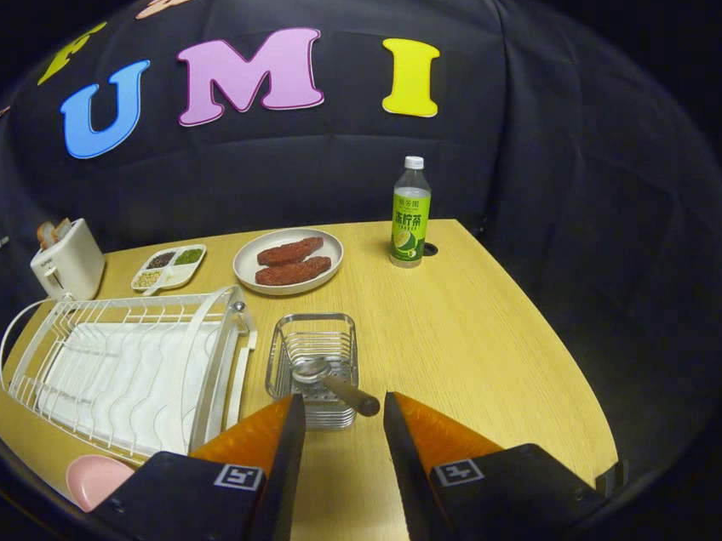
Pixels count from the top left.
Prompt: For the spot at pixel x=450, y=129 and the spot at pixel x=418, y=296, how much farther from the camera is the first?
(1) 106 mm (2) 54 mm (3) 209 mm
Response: (3)

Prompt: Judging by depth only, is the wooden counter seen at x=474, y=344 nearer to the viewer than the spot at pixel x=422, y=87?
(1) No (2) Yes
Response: (2)

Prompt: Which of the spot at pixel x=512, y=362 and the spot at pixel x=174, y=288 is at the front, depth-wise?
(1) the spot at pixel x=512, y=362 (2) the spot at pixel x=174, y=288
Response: (1)

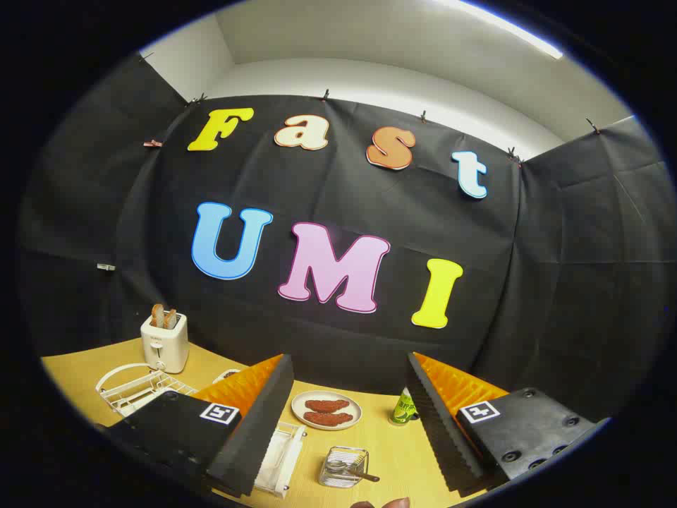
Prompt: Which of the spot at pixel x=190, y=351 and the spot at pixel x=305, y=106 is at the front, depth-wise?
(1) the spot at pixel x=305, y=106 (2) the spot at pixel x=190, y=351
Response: (2)

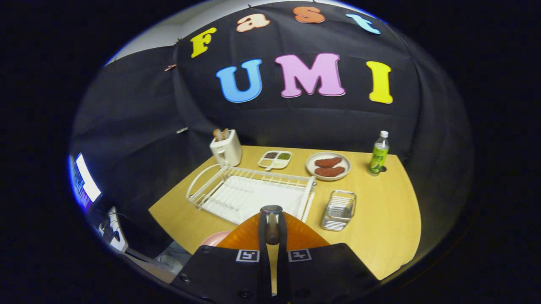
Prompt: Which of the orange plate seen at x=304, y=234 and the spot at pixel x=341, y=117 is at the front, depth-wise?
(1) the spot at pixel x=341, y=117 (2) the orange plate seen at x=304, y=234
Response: (2)

